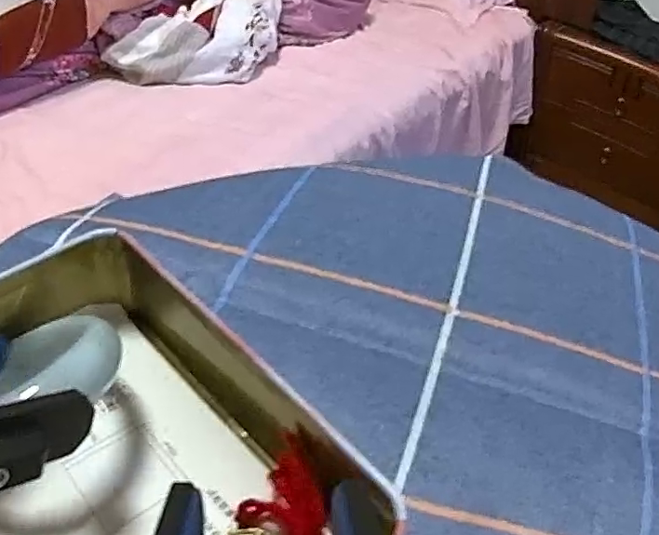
The photo places point <323, 278> at a depth of 9.8 inches.
The vector from point <554, 363> to point <220, 311> has a length of 5.5 inches.
In the comparison between point <181, 92> and point <554, 363>, the closer to the camera is point <554, 363>.
Seen from the camera, of point <329, 354> and point <274, 46> the further one is point <274, 46>.
From the camera, point <220, 311> is more distant than point <75, 278> by 1.3 inches.
Straight-line distance, point <329, 354> to point <323, 278>: 1.6 inches.
